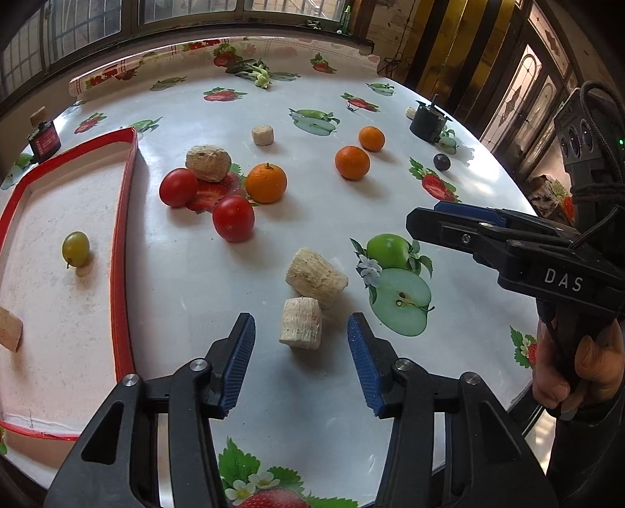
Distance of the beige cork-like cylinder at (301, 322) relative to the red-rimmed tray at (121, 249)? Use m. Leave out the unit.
0.134
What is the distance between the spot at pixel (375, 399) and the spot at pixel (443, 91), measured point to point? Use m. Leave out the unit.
1.584
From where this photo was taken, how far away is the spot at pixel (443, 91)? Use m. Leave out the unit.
0.975
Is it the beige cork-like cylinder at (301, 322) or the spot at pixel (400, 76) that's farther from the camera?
spot at pixel (400, 76)
